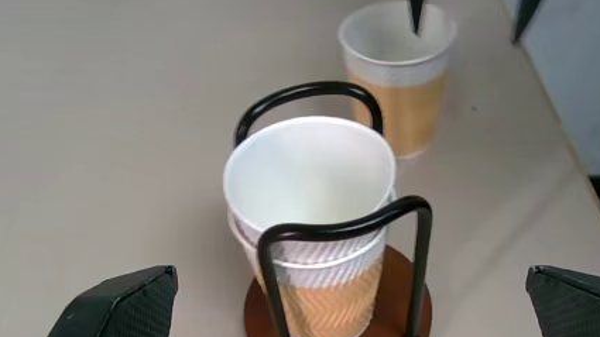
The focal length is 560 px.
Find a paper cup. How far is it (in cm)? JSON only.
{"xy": [398, 65], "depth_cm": 32.0}
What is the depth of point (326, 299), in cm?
25.5
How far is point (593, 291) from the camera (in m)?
0.083
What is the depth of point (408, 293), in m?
0.310
